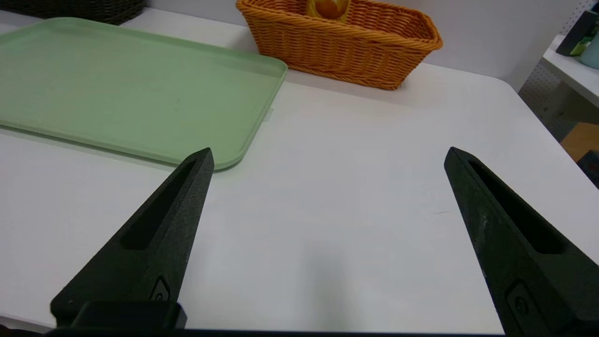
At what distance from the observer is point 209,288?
20.4 cm

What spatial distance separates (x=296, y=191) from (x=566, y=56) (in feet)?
2.948

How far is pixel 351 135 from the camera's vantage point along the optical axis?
0.365 metres

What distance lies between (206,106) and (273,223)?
0.190 metres

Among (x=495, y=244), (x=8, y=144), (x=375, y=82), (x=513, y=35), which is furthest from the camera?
(x=513, y=35)

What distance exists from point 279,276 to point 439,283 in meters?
0.122

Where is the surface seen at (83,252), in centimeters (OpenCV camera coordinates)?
(-15.2, 5.7, 21.0)

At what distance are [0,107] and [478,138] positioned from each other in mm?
555

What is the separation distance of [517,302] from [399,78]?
1.385ft

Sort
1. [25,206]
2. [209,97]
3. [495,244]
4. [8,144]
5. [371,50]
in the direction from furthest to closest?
[371,50] → [209,97] → [8,144] → [25,206] → [495,244]

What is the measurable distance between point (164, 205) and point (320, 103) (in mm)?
346

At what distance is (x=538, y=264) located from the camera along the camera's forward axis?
0.225 feet

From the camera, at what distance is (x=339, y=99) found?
16.84 inches

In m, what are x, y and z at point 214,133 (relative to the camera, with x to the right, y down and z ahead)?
(-0.095, -0.040, 0.329)

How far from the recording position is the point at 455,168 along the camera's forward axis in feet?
0.368

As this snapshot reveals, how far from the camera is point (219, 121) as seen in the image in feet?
1.136

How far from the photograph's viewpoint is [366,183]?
0.998 feet

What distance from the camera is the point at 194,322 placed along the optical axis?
0.611 feet

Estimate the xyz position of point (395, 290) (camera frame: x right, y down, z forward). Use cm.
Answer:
(6.8, 8.7, 22.0)

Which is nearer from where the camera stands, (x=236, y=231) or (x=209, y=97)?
(x=236, y=231)

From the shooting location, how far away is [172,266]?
0.081 meters

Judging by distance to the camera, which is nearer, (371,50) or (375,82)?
(371,50)

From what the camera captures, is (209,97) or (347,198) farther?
(209,97)
